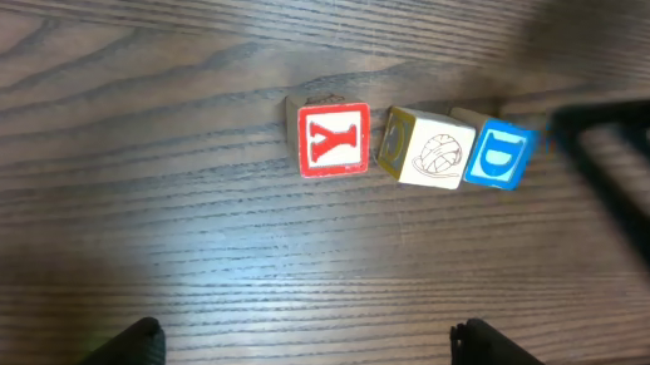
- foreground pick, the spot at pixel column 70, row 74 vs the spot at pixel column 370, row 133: The spot at pixel column 70, row 74
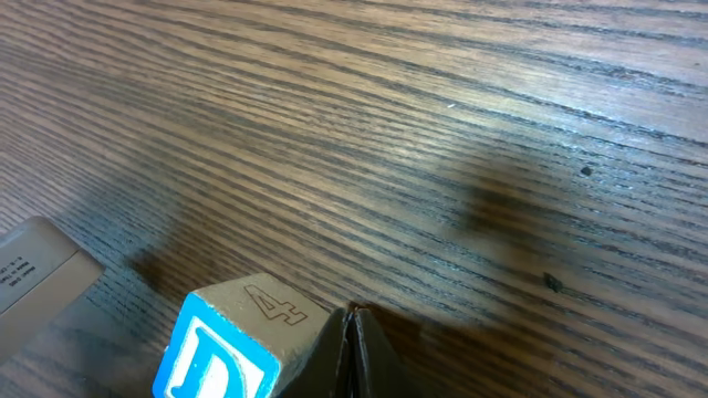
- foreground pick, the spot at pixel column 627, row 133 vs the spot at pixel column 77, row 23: The spot at pixel column 627, row 133
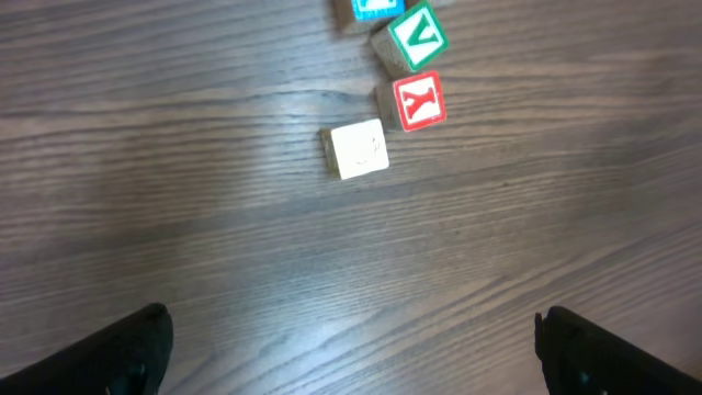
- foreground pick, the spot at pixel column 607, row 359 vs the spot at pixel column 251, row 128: The spot at pixel column 607, row 359
